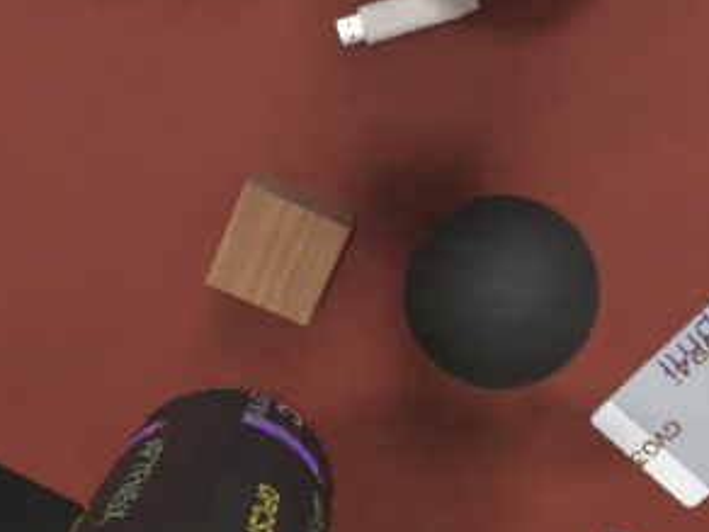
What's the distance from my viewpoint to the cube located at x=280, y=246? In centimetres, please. 22.7 centimetres
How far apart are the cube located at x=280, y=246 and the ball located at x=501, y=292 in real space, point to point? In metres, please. 0.064 metres
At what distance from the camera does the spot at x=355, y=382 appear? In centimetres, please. 27.1 centimetres
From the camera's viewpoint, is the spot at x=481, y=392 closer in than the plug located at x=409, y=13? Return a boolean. False
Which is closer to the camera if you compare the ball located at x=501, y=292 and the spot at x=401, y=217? The ball located at x=501, y=292
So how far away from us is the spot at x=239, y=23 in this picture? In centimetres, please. 24.4 centimetres
